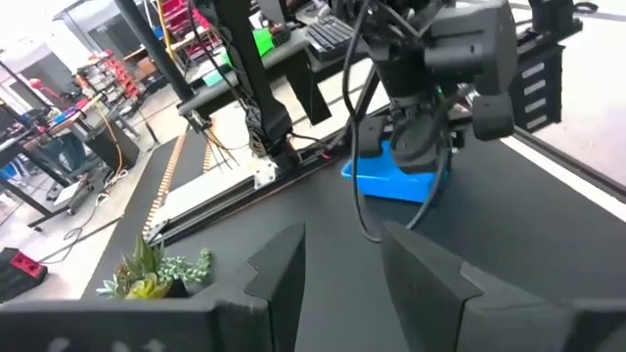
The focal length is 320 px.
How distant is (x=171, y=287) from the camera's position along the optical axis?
0.507 meters

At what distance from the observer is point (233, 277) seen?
0.218 ft

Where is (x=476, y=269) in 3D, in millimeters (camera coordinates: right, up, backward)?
(36, -20, -70)

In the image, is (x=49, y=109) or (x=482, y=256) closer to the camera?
(x=482, y=256)

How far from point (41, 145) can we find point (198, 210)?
13.060ft

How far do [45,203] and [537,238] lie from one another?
15.842 ft

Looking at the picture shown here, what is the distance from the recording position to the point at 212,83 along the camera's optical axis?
3.290 ft

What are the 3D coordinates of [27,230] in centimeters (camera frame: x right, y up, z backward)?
(-347.5, -62.0, -378.3)

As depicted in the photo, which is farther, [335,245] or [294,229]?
[335,245]

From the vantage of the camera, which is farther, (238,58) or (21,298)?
(21,298)

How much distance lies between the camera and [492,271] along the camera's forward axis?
35.7 cm

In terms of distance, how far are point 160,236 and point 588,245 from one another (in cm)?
75.2

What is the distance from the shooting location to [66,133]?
12.360ft

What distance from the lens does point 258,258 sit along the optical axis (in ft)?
0.246

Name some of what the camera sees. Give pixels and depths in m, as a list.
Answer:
- table (323, 230): 0.522 m

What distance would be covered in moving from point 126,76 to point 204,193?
14.794 ft

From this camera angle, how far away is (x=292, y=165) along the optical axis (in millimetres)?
674

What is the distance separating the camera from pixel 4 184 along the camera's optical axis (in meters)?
3.291
